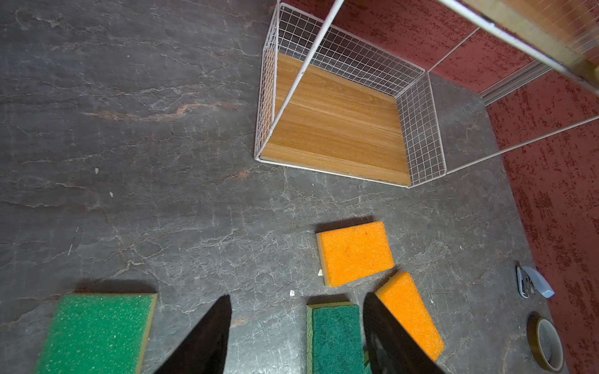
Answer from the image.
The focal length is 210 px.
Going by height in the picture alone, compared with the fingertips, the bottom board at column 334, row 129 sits higher.
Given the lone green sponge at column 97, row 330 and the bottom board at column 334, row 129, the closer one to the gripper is the lone green sponge.
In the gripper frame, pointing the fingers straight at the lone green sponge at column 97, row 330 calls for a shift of 172 mm to the left and 99 mm down.
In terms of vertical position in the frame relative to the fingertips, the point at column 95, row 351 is further down.
